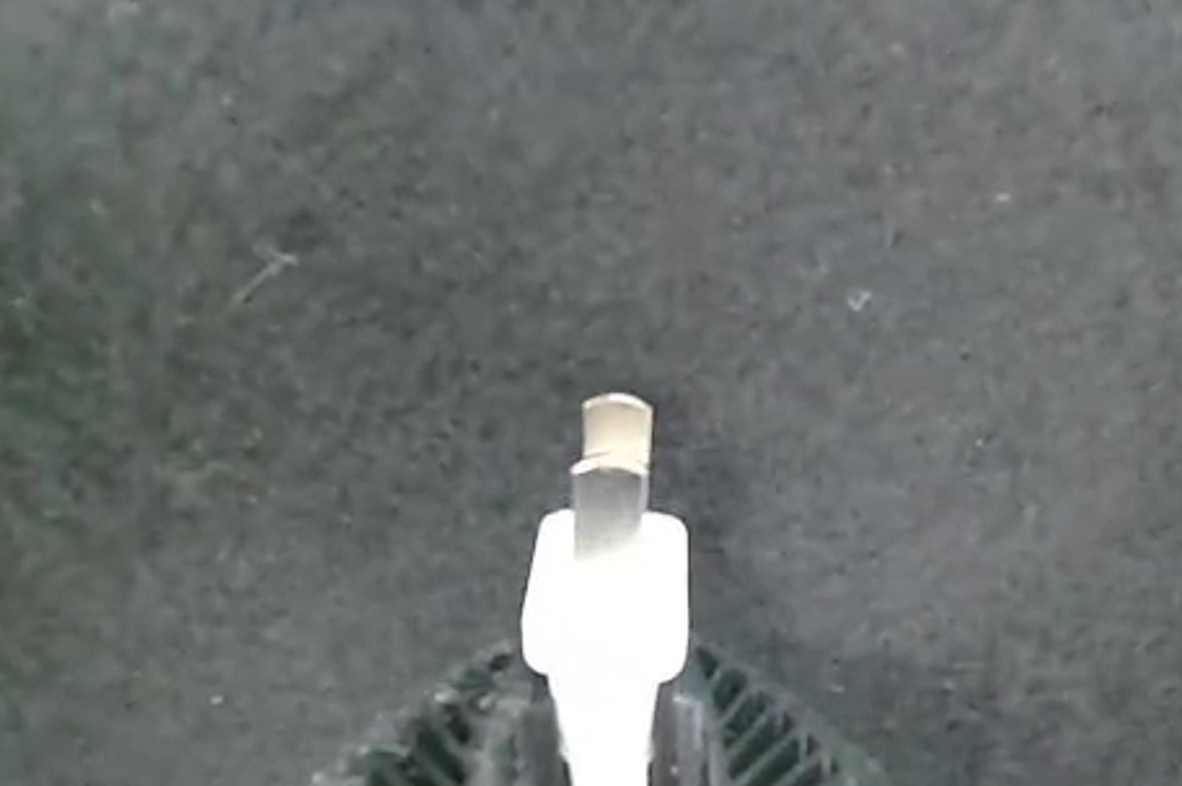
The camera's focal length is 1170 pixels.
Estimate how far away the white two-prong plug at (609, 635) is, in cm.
11.1
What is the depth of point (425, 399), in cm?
11.2
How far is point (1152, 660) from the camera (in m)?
0.121
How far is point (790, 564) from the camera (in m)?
0.117
